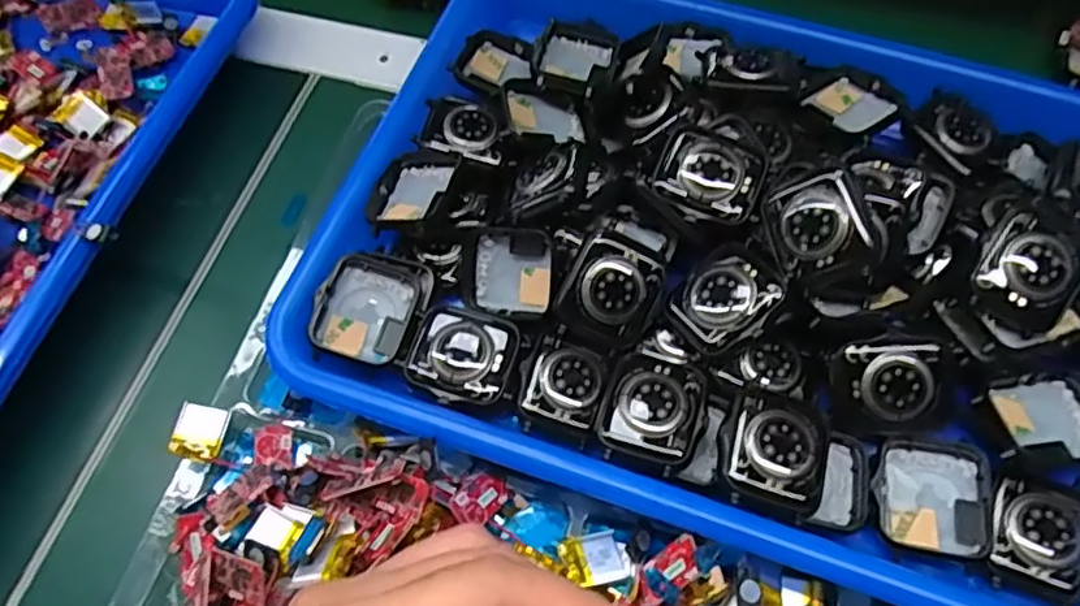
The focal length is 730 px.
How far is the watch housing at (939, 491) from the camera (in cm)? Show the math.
Edge pixels: (872, 488), (992, 488)
True size ≈ 4.3 cm
Apparent size = 992 - 872 = 120 px
Distance from the camera = focal length * true size / apparent size = 730 * 4.3 / 120 = 26.2 cm
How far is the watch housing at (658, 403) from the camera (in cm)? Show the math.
Edge pixels: (607, 394), (703, 423)
True size ≈ 3.7 cm
Apparent size = sqrt((703 - 607)^2 + (423 - 394)^2) = 100 px
Distance from the camera = focal length * true size / apparent size = 730 * 3.7 / 100 = 27.0 cm
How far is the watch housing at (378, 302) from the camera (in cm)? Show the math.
Edge pixels: (385, 255), (352, 359)
True size ≈ 4.4 cm
Apparent size = sqrt((385 - 352)^2 + (359 - 255)^2) = 109 px
Distance from the camera = focal length * true size / apparent size = 730 * 4.4 / 109 = 29.5 cm
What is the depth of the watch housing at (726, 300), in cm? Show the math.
Edge pixels: (765, 262), (688, 343)
True size ≈ 4.2 cm
Apparent size = sqrt((765 - 688)^2 + (343 - 262)^2) = 112 px
Distance from the camera = focal length * true size / apparent size = 730 * 4.2 / 112 = 27.4 cm
